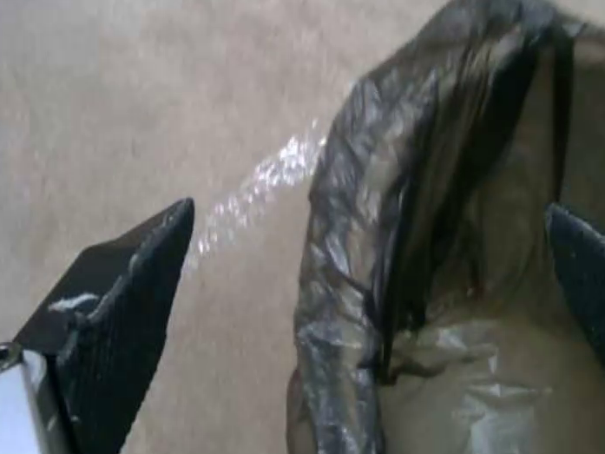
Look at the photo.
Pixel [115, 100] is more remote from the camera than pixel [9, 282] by four inches.
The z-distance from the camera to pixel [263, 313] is sixteen inches.
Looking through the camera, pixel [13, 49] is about twenty-one inches away.
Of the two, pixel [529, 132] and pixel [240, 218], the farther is pixel [240, 218].
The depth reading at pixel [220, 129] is twenty inches.
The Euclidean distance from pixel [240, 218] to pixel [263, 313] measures three inches.
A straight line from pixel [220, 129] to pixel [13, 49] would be eleven inches long.
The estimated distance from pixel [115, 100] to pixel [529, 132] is eighteen inches.
